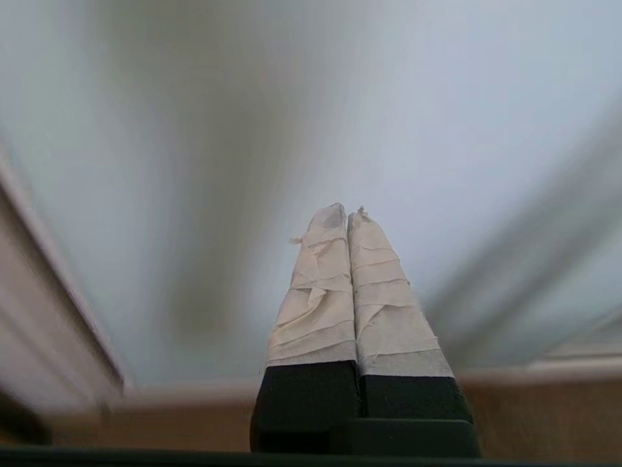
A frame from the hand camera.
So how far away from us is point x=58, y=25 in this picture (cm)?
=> 24.9 cm
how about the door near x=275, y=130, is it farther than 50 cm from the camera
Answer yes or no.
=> No
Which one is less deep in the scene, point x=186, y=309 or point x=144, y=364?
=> Point x=186, y=309
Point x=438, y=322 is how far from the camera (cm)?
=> 65.8 cm
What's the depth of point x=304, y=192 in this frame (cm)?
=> 39.0 cm
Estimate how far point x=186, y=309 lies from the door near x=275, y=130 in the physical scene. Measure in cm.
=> 31.2 cm
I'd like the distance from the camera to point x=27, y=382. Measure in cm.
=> 59.8 cm
